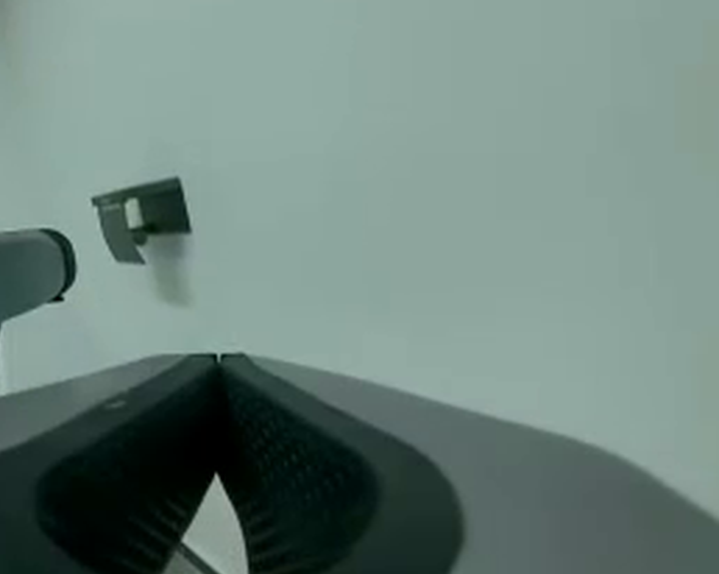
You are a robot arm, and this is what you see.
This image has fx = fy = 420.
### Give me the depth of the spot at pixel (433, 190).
about 43.3 centimetres

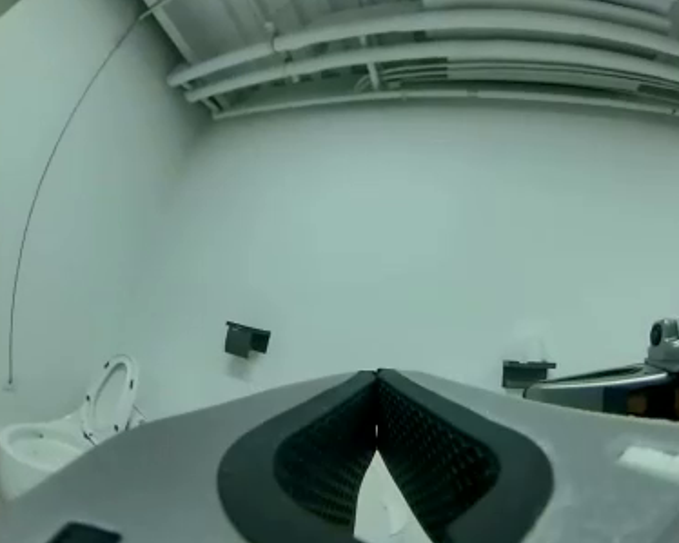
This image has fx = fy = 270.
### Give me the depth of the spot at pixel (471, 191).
about 117.2 centimetres

